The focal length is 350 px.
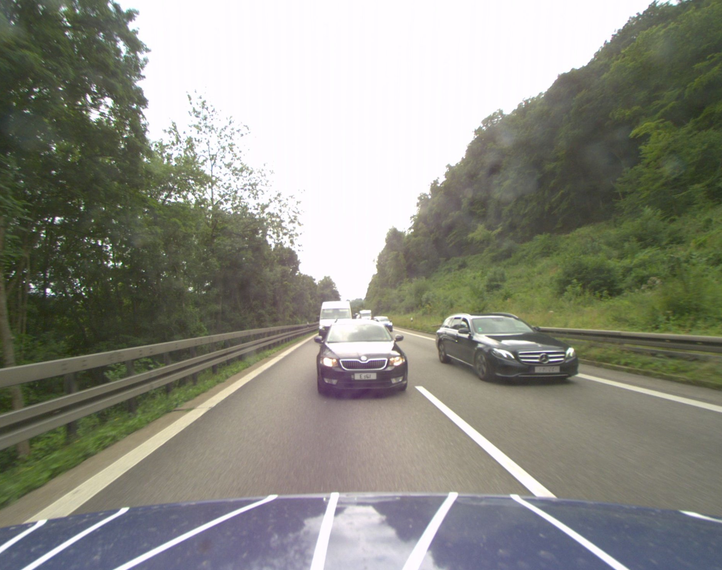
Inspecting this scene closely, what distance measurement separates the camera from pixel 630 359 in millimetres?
8672

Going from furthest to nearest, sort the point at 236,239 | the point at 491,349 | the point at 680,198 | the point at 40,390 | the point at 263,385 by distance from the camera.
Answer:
the point at 680,198
the point at 236,239
the point at 491,349
the point at 263,385
the point at 40,390

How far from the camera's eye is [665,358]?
7.84 meters

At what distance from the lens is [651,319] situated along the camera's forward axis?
13.6 meters

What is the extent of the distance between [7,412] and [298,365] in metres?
7.58

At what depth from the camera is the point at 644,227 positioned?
46270 mm

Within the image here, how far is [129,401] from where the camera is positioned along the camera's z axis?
15.9ft

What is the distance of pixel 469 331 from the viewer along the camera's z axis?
10.1 metres

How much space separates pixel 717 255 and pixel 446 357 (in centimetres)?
3254

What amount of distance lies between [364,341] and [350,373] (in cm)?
227

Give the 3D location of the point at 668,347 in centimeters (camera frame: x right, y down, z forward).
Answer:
(656, 138, 799)

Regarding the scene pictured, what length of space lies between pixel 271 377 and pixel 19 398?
6.39 m

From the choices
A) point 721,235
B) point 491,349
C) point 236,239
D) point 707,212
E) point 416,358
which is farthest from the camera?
point 707,212

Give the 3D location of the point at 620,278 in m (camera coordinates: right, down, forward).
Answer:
(23.15, -0.39, 33.75)

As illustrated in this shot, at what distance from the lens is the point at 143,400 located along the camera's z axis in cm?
517

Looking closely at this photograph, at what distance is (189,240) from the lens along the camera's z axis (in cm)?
2167

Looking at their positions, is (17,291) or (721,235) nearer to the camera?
(17,291)

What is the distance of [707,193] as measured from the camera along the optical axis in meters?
48.3

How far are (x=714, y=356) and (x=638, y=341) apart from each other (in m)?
1.45

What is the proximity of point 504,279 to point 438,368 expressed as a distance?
5684cm

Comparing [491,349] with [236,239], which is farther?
[236,239]

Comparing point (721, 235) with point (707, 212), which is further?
point (707, 212)

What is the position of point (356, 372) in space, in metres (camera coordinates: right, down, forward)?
(-0.11, 1.57, 6.17)
